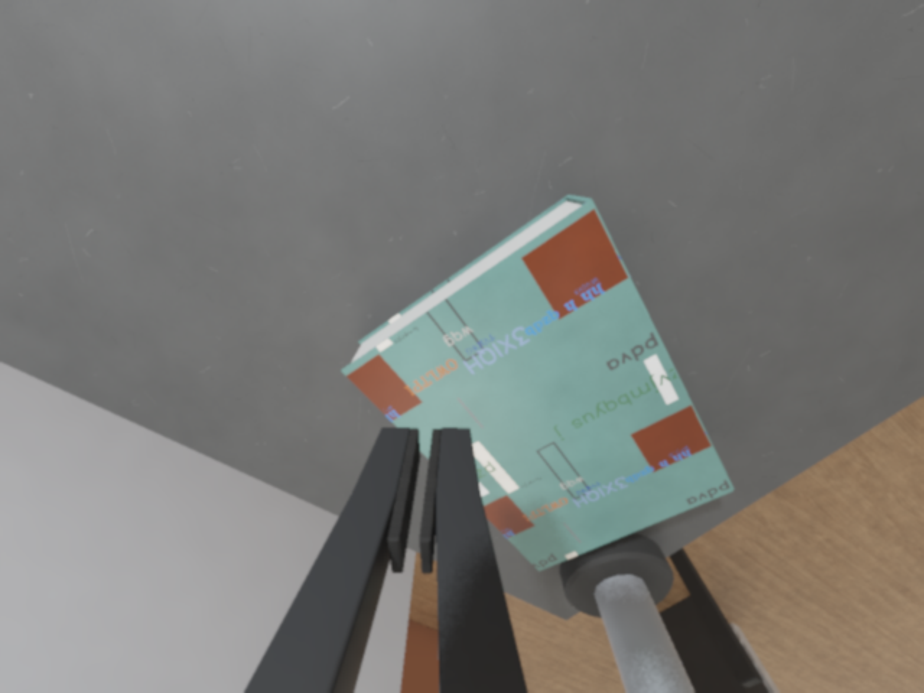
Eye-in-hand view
Measured in the wrist cam image, the point at column 495, row 449's vertical distance from the end effector's aim line is 70 mm down.
Depth aside, aligning with the point at column 627, row 319 needs a move of 89 mm to the right and 10 mm up.
The sideways and vertical offset from the gripper's axis to the point at column 478, row 246 is 19 mm to the right and 38 mm up.
Relative to the end effector, the book at column 549, row 389 falls on the right.
